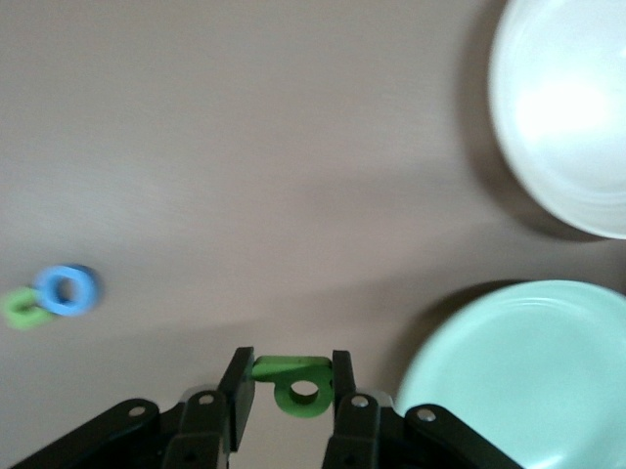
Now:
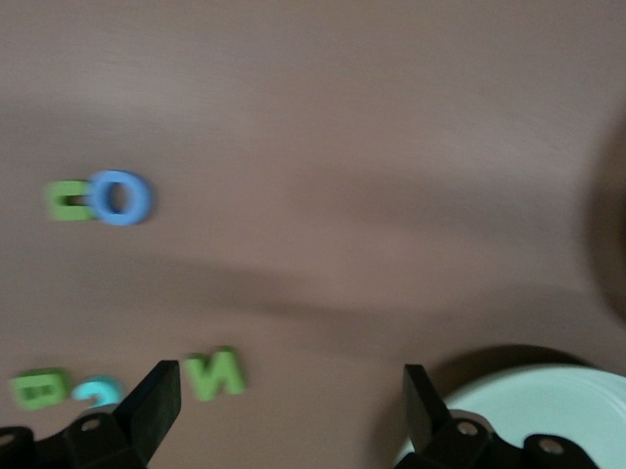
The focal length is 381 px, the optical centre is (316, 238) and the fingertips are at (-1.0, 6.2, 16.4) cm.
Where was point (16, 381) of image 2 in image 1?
out of view
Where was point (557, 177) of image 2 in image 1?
[436, 147]
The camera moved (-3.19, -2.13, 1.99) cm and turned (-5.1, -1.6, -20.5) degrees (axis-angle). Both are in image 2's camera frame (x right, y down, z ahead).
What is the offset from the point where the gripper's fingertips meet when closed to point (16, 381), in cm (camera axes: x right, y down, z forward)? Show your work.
Same point in image 1: out of view, so can't triangulate
Depth ≈ 23.9 cm
Right of the camera ≈ -19.0 cm
Down from the camera ≈ 9.1 cm
Offset = (right, down, depth) - fingertips = (-19.0, 9.1, 23.9) - (-1.0, 6.2, 16.4) = (-18.0, 2.9, 7.5) cm
Between the fingers? no
